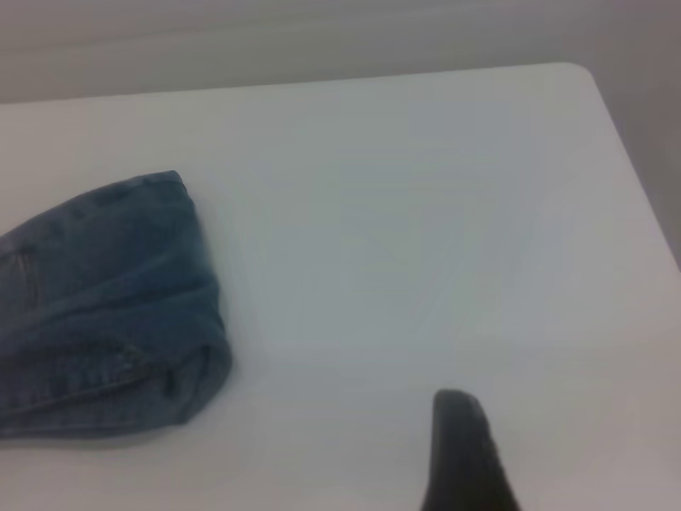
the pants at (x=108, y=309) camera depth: 0.49 meters
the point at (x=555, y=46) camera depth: 0.71 meters
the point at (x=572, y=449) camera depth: 0.43 meters
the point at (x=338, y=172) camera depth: 0.62 meters
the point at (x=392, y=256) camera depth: 0.55 meters
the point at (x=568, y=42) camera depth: 0.70 meters
